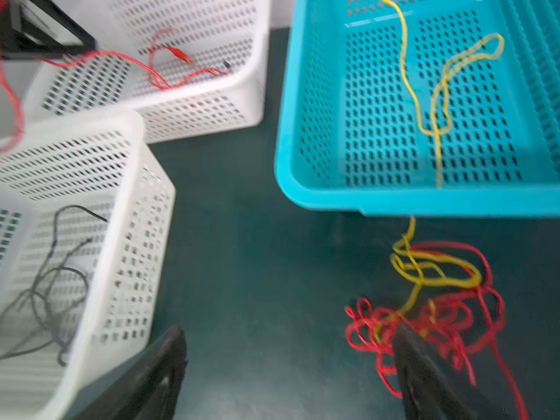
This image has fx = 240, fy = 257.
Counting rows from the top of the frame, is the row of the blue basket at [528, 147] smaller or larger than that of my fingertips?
smaller
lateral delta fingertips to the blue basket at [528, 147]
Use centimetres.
right 24.0 cm
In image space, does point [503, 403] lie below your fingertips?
yes
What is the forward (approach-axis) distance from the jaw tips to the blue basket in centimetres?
roughly 16.8 cm
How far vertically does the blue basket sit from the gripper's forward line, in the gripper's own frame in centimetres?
up 2.8 cm
